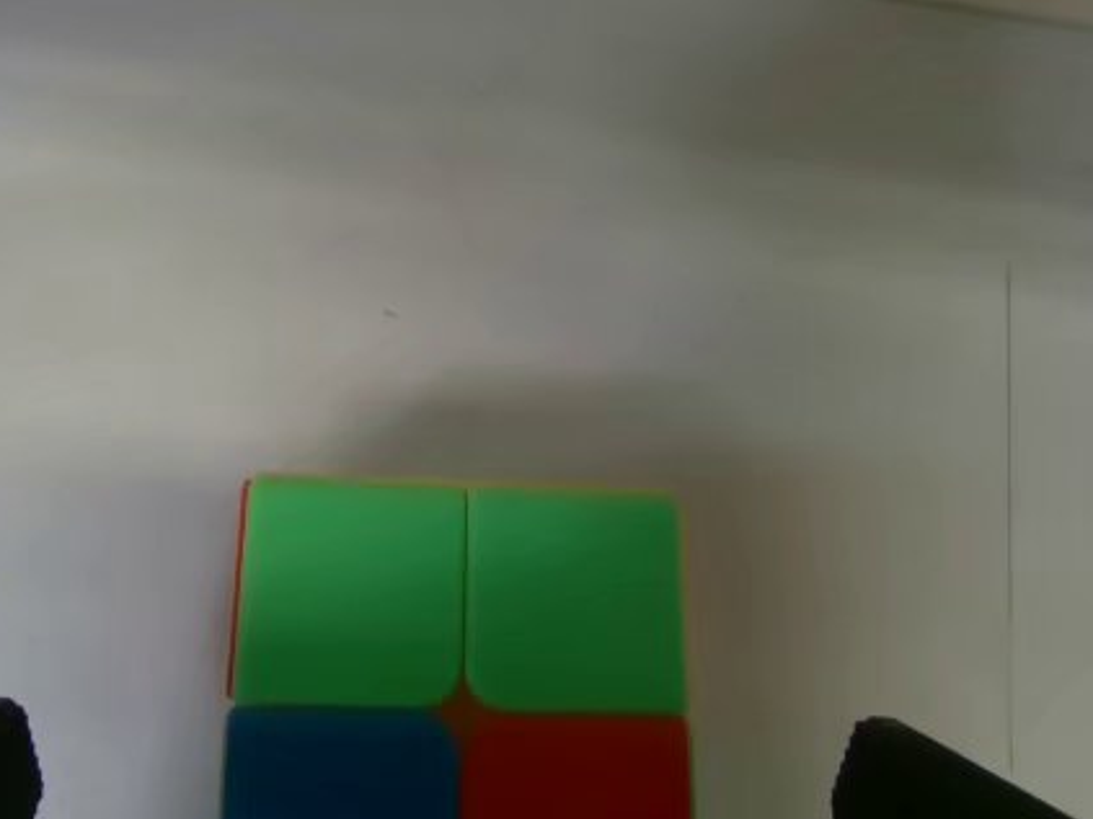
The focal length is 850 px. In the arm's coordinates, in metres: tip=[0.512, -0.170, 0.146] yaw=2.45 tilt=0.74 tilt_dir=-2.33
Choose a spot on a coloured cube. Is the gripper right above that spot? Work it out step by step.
Coloured cube: at (448, 613)
Going straight down, the gripper lands at: (440, 725)
Error right in the image ≈ 0.000 m
Error up in the image ≈ 0.013 m
Image right, in the arm's axes = (cos(yaw), sin(yaw)) = (cos(2.45), sin(2.45)) = (-0.770, 0.638)
Image up, in the arm's axes = (-sin(yaw), cos(yaw)) = (-0.638, -0.770)
Move = error right · image right + error up · image up = 0.000 · (-0.770, 0.638) + 0.013 · (-0.638, -0.770) = (-0.008, -0.010) m
Target = tip + move = (0.512, -0.170) + (-0.008, -0.010) = (0.504, -0.180) m
Distance to move = √((-0.008)² + (-0.010)²) = 0.013 m
Lined up (within 0.02 m)? 0.013 < 0.02, so yes
